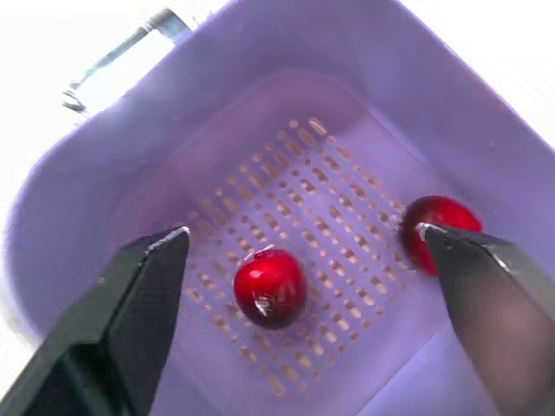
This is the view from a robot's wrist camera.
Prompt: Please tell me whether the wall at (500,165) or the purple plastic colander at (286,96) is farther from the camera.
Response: The purple plastic colander is deeper.

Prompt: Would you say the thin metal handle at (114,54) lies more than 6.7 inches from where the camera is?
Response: No.

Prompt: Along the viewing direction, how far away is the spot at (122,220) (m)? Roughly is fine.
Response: 0.15 meters, roughly.

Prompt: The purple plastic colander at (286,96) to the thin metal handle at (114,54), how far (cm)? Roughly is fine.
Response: Around 8 centimeters, point to point.

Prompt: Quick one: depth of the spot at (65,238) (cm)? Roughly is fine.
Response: Its depth is about 11 centimeters.

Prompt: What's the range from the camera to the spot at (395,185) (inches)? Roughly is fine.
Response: Approximately 6 inches.

